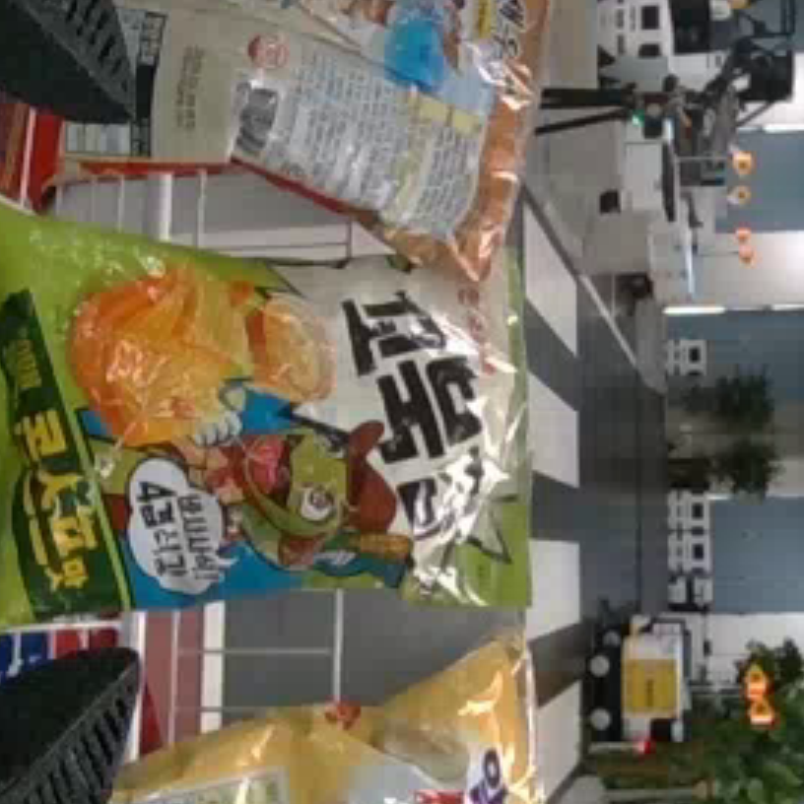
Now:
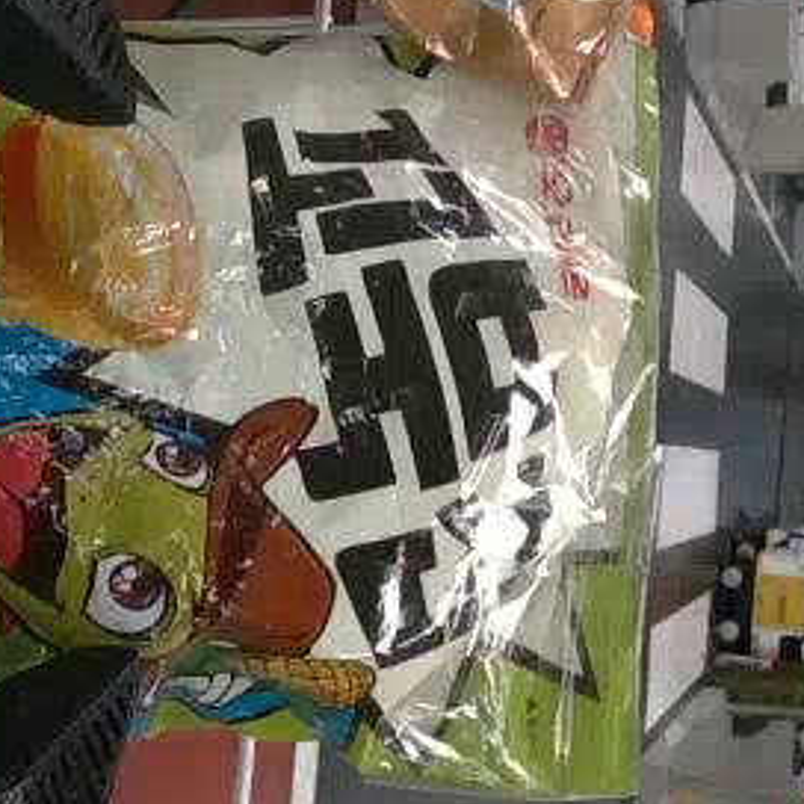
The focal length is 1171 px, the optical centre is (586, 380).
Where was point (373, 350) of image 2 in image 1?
[405, 398]
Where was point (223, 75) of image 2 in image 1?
[327, 280]
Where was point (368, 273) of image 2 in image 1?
[399, 365]
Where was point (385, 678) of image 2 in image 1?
[417, 546]
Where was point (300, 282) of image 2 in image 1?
[372, 370]
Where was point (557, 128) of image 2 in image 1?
[473, 293]
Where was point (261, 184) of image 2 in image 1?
[353, 329]
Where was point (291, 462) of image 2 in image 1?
[375, 447]
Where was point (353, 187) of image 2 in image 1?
[389, 328]
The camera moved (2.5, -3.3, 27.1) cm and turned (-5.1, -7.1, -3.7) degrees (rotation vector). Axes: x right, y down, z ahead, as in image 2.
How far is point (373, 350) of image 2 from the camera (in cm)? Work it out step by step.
Match in image 1: (405, 398)
Lens distortion: small
Without the rotation = (405, 398) rotated by (5.1, 7.1, 3.7) degrees = (554, 287)
Disparity in x = 554 - 373 = 181 px
Pixels from centre = 554 - 586 = -32 px
Depth = (focal length · move right - pixels from centre · move ahead) / disparity = (1171 · 2.5 - (-32) · 27.1) / 181 = (2927.5 - (-867.2)) / 181 = 3794.7 / 181 = 21.0 cm
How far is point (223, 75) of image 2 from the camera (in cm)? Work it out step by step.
Match in image 1: (327, 280)
Lens distortion: small
Without the rotation = (327, 280) rotated by (5.1, 7.1, 3.7) degrees = (484, 165)
Disparity in x = 484 - 223 = 261 px
Pixels from centre = 484 - 586 = -102 px
Depth = (focal length · move right - pixels from centre · move ahead) / disparity = (1171 · 2.5 - (-102) · 27.1) / 261 = (2927.5 - (-2764.2)) / 261 = 5691.7 / 261 = 21.8 cm
